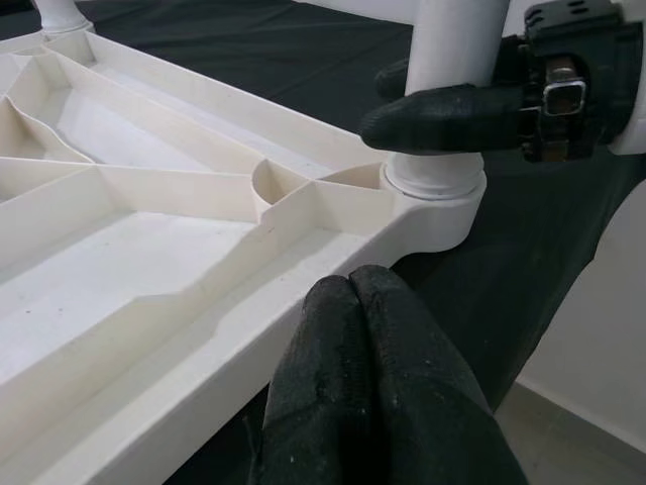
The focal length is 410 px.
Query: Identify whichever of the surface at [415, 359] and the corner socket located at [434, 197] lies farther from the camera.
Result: Ranking the surface at [415, 359] and the corner socket located at [434, 197] by depth, the farther comes out as the corner socket located at [434, 197].
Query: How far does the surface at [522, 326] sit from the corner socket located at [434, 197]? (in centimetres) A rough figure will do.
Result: Measured point to point, the corner socket located at [434, 197] and the surface at [522, 326] are 8 centimetres apart.
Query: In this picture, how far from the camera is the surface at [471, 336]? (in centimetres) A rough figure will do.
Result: The depth of the surface at [471, 336] is 19 centimetres.
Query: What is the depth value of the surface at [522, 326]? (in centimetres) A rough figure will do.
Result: The range from the camera to the surface at [522, 326] is 20 centimetres.
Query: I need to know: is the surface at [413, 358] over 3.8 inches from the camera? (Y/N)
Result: N
